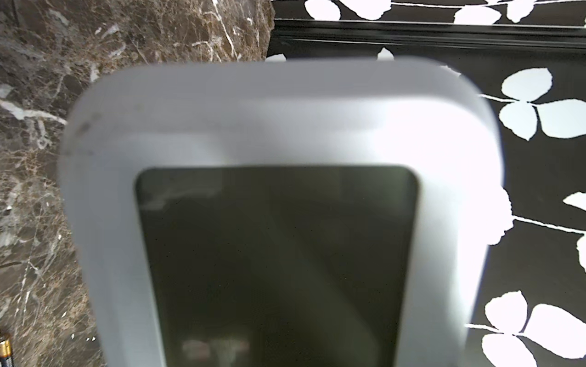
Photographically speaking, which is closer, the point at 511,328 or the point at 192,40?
the point at 192,40

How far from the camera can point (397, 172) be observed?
0.050 m

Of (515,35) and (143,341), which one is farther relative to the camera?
(515,35)

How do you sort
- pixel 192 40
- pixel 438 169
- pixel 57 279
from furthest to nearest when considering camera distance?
pixel 192 40 → pixel 57 279 → pixel 438 169

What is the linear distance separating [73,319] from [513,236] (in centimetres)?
67.7

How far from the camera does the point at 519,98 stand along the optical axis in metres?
0.626

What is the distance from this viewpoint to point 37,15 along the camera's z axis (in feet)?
0.662

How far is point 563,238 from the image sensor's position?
575 millimetres

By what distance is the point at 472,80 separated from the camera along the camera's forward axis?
0.649 meters

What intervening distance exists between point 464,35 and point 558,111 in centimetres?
21.8

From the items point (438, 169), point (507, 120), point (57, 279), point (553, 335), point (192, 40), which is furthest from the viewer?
point (507, 120)

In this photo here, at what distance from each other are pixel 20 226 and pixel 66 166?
237 mm

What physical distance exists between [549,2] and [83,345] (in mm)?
842

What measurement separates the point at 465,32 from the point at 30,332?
0.809 metres

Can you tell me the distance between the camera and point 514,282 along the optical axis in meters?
0.579

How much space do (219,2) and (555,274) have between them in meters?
0.694

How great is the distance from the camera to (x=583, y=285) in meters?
0.559

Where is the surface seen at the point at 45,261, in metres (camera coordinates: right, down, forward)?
(-0.201, 0.059, 0.238)

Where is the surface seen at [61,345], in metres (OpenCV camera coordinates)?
(-0.208, 0.136, 0.267)

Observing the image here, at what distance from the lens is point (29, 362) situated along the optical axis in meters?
0.239

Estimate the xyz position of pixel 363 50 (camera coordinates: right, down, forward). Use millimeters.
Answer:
(155, -282, 705)

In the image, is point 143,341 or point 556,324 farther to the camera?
point 556,324

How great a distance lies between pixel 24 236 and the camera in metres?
0.219
